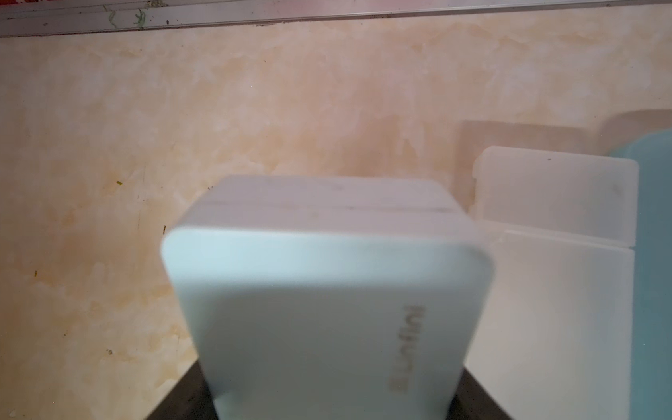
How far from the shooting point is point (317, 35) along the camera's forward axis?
210 mm

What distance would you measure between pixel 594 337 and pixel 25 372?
0.39 meters

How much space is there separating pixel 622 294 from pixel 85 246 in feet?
1.20

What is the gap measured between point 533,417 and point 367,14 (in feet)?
0.87

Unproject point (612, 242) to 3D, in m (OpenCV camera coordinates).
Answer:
(0.153, 0.017, 0.157)

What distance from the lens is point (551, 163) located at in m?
0.17

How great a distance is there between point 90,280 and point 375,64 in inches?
10.78

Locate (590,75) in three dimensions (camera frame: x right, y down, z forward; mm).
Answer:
(158, -79, 174)

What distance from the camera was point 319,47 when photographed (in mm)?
208

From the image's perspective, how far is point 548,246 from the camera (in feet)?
0.53

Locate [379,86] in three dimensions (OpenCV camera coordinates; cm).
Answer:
(3.1, -8.4, 19.5)

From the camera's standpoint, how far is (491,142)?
0.579ft

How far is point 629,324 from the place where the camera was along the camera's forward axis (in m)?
0.15

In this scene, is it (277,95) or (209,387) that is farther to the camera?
(277,95)

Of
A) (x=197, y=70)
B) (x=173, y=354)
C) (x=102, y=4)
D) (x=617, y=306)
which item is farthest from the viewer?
(x=102, y=4)

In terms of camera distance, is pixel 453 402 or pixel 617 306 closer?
pixel 453 402

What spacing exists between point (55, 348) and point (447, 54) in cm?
36.1

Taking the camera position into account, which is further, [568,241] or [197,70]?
[197,70]

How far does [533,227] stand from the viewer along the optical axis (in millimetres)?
164

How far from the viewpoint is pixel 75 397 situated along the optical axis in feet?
0.63

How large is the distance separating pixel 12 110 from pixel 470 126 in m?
0.42

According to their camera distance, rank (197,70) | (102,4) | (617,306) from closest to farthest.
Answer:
(617,306)
(197,70)
(102,4)

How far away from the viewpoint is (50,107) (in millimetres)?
240
